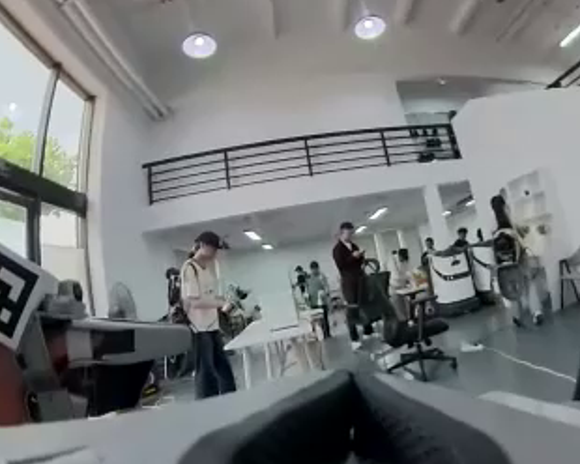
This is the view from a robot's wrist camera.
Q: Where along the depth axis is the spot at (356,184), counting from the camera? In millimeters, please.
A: The depth is 4884 millimeters.
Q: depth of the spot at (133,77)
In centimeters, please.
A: The spot at (133,77) sits about 431.9 centimeters away.
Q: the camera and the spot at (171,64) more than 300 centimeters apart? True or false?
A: true
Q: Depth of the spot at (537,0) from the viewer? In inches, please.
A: It's roughly 142.2 inches from the lens.
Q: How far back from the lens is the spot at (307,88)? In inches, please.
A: The camera is 211.7 inches from the spot at (307,88).
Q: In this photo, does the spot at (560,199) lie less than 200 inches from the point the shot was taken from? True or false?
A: true
